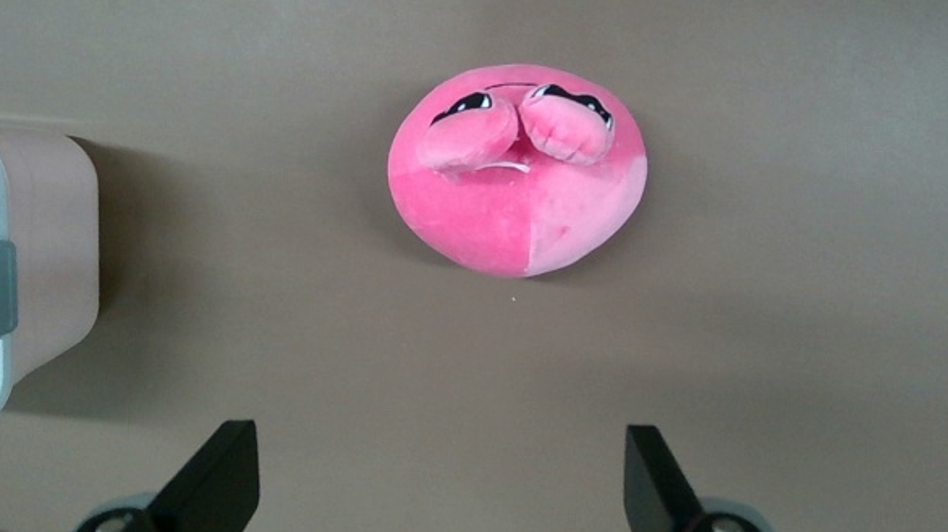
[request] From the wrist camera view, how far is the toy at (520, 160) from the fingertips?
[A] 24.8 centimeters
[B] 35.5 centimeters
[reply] [A] 24.8 centimeters
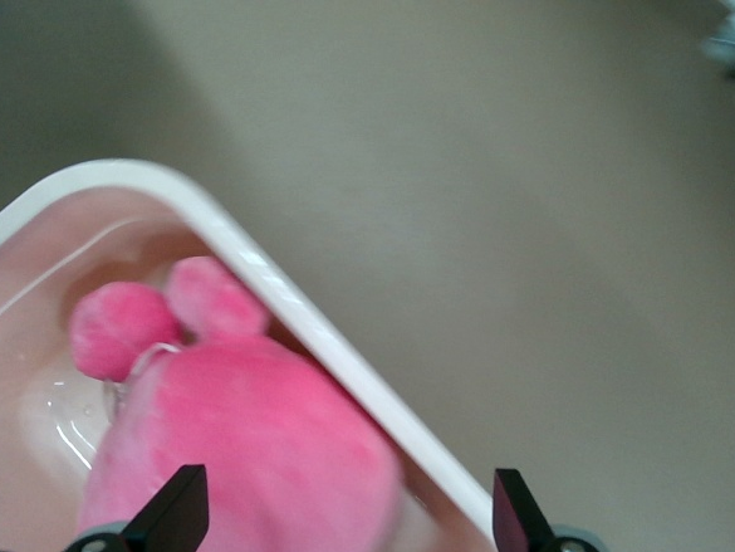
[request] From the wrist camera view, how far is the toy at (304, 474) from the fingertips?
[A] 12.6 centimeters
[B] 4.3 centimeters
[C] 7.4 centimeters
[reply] [C] 7.4 centimeters
